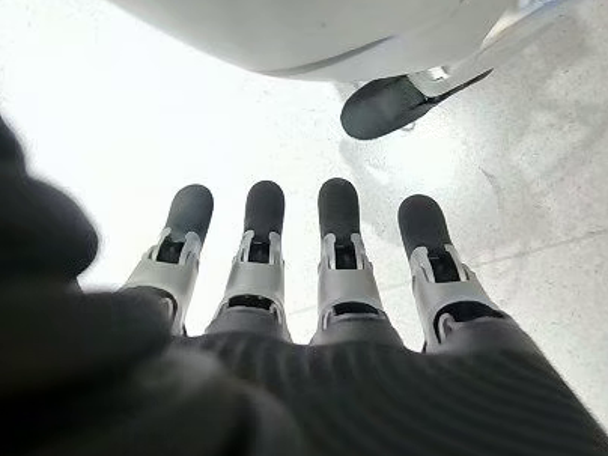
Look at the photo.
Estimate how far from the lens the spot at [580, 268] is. Around 46.9 cm.
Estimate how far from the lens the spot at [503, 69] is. Around 43.9 cm.
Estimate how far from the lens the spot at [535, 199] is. Around 46.2 cm.
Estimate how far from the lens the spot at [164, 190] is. Around 55.7 cm.
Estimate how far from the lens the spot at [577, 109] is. Around 43.6 cm.
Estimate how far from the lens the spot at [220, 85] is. Around 51.4 cm.
